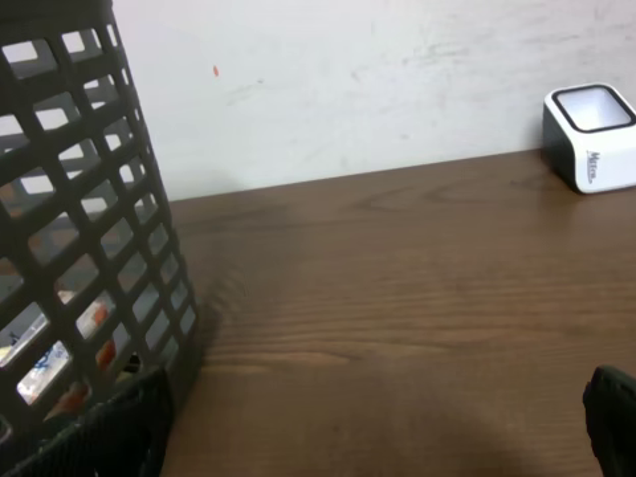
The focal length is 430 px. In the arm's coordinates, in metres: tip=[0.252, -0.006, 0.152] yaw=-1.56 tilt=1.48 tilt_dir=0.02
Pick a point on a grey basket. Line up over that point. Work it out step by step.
Grey basket: pixel (62, 245)
Where the gripper would land: below the image
Gap right in the image ≈ -0.146 m
Gap up in the image ≈ 0.104 m
Image right, in the arm's axes = (cos(yaw), sin(yaw)) = (cos(-1.56), sin(-1.56)) = (0.011, -1.000)
Image up, in the arm's axes = (-sin(yaw), cos(yaw)) = (1.000, 0.011)
Move = gap right · image right + gap up · image up = -0.146 · (0.011, -1.000) + 0.104 · (1.000, 0.011) = (0.102, 0.147) m
Target = tip + move = (0.252, -0.006) + (0.102, 0.147) = (0.354, 0.141) m
Length of the move = √(0.102² + 0.147²) = 0.179 m
Lined up already (within 0.02 m)? 0.179 ≥ 0.02, so no
